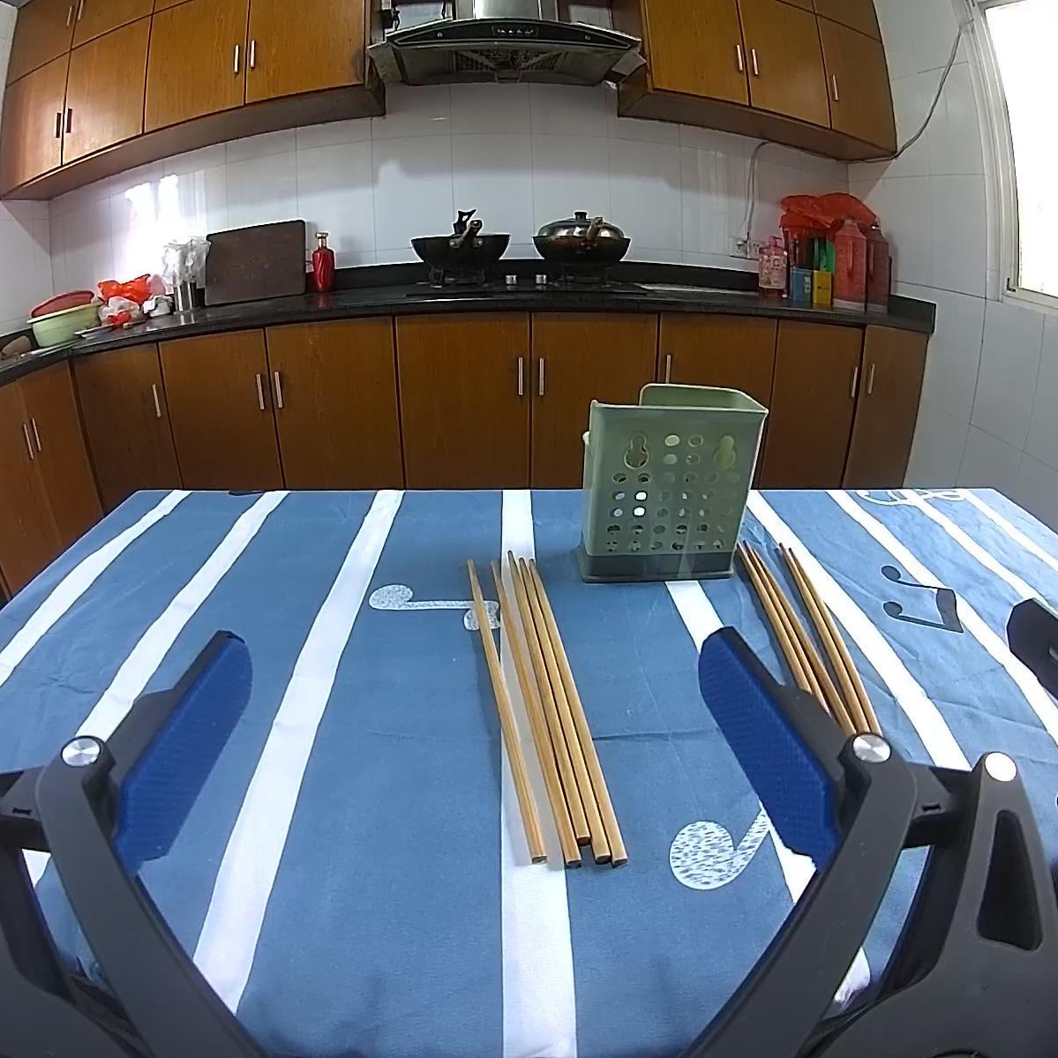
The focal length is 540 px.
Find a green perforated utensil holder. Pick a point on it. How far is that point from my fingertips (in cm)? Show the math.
Where the fingertips would meet: at (476, 628), depth ≈ 13.1 cm
Green perforated utensil holder: at (670, 490), depth ≈ 38.2 cm
Ahead = object depth - fingertip depth = 38.2 - 13.1 = 25.1 cm
Right of the fingertips ≈ 14.2 cm
Down from the fingertips ≈ -3.2 cm
Distance = sqrt(ahead^2 + right^2 + down^2) = sqrt(25.1^2 + 14.2^2 + (-3.2)^2) = 29.0 cm
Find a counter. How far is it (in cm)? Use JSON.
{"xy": [480, 300], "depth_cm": 142.8}
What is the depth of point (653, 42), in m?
1.267
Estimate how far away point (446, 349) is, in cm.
148.0
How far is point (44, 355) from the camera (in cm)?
129.7
